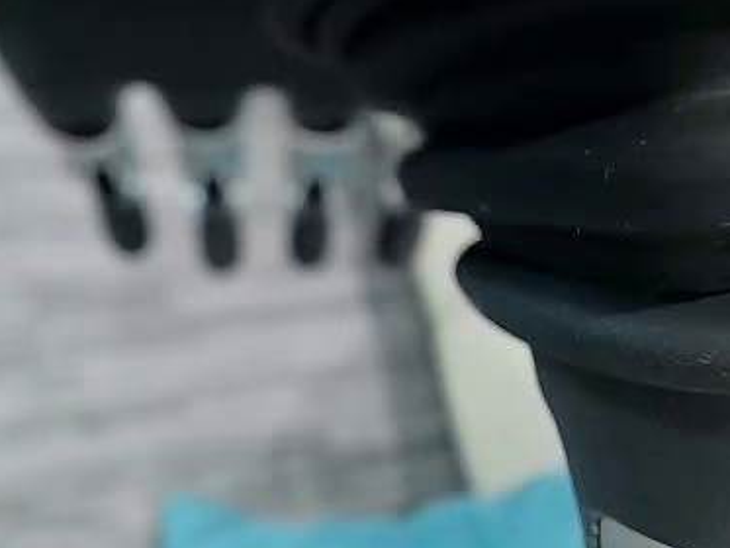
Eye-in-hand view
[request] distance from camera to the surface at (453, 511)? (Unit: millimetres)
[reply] 481
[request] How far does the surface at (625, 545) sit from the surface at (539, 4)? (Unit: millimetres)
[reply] 80
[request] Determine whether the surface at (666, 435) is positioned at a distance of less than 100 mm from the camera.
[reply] yes
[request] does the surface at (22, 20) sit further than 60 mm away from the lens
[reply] yes
